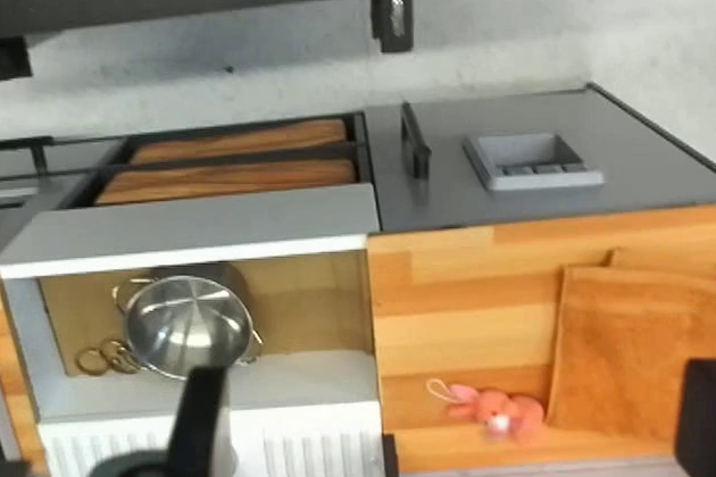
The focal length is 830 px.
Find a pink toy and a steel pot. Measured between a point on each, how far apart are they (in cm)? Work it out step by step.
Pink toy: pixel (511, 412), depth ≈ 73.6 cm
Steel pot: pixel (189, 331), depth ≈ 80.6 cm
Gap in the image plane ≈ 30.4 cm
Depth gap = 80.6 - 73.6 = 7.0 cm
Straight-line distance = √(gap in the image plane² + depth gap²) = √(30.4² + 7.0²) = 31.2 cm
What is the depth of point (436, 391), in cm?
76.1
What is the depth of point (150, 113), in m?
1.237
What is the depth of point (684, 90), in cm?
122.5
